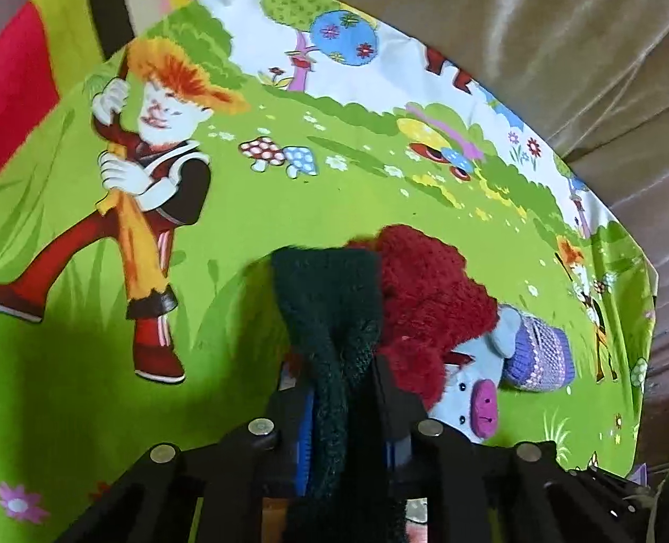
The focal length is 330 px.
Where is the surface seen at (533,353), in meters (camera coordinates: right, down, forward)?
(0.154, 0.063, 0.216)

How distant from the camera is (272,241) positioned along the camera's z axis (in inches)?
7.99

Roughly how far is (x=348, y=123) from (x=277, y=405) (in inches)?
11.50

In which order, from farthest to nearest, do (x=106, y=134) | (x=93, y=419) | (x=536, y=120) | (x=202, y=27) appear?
(x=536, y=120), (x=202, y=27), (x=106, y=134), (x=93, y=419)

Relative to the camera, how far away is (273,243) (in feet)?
0.664

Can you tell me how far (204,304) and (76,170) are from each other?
4.43 inches

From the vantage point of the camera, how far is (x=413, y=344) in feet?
0.490

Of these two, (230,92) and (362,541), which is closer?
(362,541)

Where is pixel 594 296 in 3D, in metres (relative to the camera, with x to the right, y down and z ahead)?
(0.452, 0.041, 0.439)

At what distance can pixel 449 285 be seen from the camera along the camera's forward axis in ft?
0.591

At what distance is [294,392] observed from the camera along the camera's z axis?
0.312 feet

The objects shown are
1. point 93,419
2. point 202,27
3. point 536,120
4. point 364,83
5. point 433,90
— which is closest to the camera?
point 93,419

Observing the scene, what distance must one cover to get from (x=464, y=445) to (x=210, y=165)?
0.715 ft

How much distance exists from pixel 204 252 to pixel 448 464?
0.164 meters

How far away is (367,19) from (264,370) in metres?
0.451

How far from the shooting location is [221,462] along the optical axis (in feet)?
0.210

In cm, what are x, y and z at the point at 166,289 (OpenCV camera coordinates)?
(-9.0, 0.9, 15.9)

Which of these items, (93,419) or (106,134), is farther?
(106,134)

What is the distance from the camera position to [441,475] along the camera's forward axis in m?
0.060

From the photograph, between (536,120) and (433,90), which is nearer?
(433,90)

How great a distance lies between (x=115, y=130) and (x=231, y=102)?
11.6 cm

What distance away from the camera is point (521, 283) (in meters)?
0.318

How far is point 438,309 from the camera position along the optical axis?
0.166m
